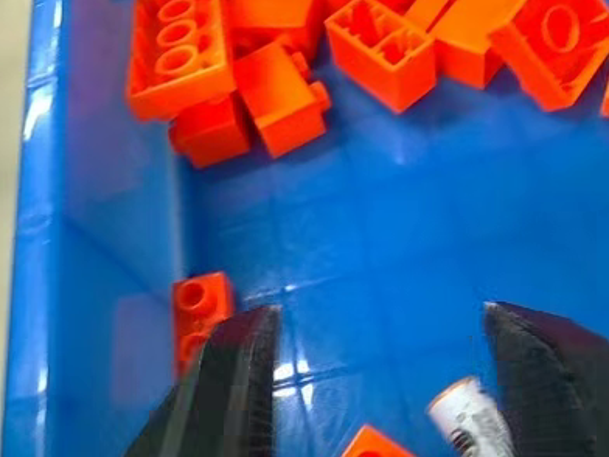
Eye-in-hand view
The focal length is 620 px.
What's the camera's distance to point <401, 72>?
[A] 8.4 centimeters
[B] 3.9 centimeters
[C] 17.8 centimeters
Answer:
[C] 17.8 centimeters
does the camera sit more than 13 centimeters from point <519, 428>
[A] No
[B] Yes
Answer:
[A] No
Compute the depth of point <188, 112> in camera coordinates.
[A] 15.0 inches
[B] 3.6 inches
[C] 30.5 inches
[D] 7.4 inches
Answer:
[D] 7.4 inches
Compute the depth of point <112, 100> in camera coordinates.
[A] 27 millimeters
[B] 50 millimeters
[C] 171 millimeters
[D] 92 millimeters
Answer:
[C] 171 millimeters
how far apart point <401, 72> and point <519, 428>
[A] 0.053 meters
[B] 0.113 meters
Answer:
[B] 0.113 meters
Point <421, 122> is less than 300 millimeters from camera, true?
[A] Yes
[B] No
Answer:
[A] Yes
